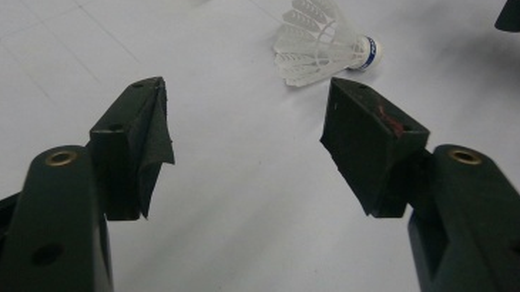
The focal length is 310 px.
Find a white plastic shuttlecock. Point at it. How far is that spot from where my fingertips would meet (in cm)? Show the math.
Where the fingertips would meet: at (244, 107), depth ~ 10.8 cm
White plastic shuttlecock: at (319, 47), depth ~ 24.6 cm
Forward = object depth - fingertip depth = 24.6 - 10.8 = 13.8 cm
Right of the fingertips ~ 6.6 cm
Down from the fingertips ~ -5.4 cm
Distance = sqrt(forward**2 + right**2 + down**2) = sqrt(13.8**2 + 6.6**2 + (-5.4)**2) = 16.2 cm
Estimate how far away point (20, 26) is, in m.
0.217
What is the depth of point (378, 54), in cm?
23.4
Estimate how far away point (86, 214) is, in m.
0.059
